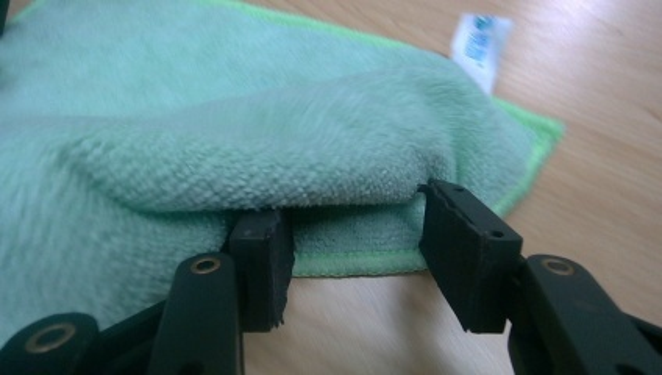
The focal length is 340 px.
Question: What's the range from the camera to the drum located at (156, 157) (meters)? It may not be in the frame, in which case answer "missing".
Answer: missing

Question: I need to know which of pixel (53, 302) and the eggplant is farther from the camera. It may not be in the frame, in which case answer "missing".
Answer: missing

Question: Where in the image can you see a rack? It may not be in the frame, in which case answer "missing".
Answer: missing

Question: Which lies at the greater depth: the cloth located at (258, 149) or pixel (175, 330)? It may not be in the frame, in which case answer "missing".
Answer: The cloth located at (258, 149)

